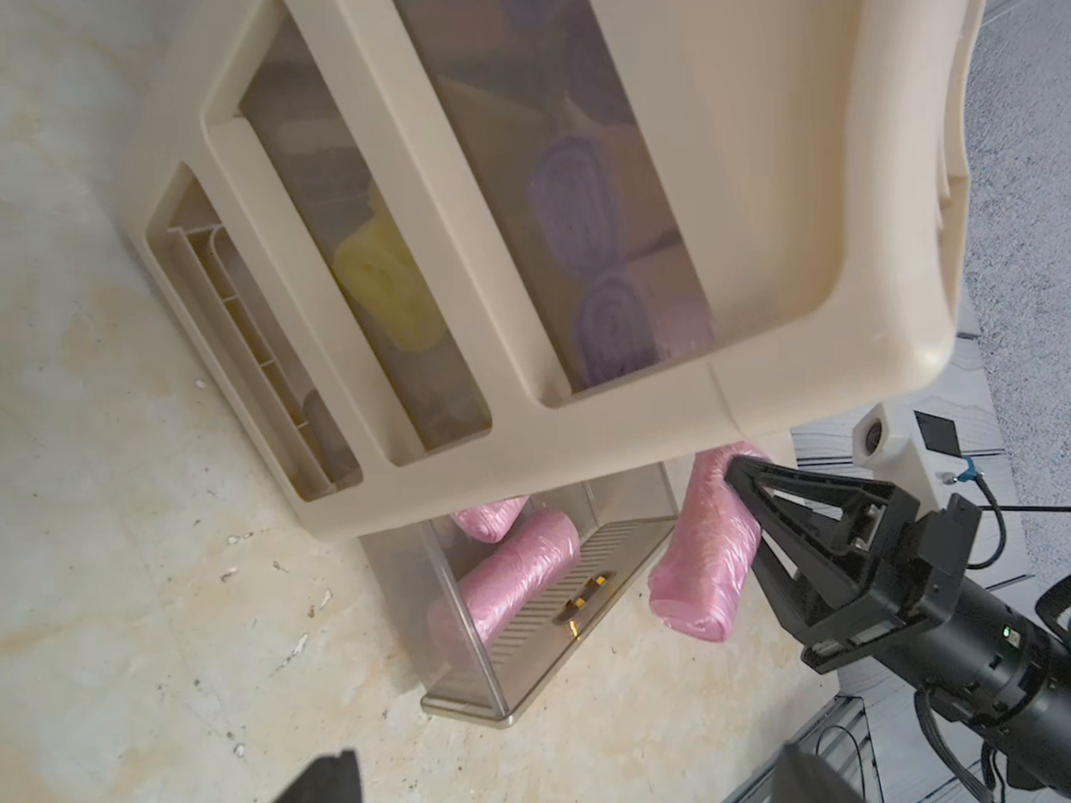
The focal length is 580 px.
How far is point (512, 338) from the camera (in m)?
0.149
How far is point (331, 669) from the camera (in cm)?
26.3
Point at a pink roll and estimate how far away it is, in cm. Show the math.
Location: (699, 573)
Edge pixels: (675, 525), (756, 551)
Size in pixels = √((756 − 675)² + (551 − 525)²) = 85 px
True size ≈ 4.0 cm
Depth = focal length × true size / size in pixels = 580 × 4.0 / 85 = 27.3 cm
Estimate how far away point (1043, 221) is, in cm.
61.9
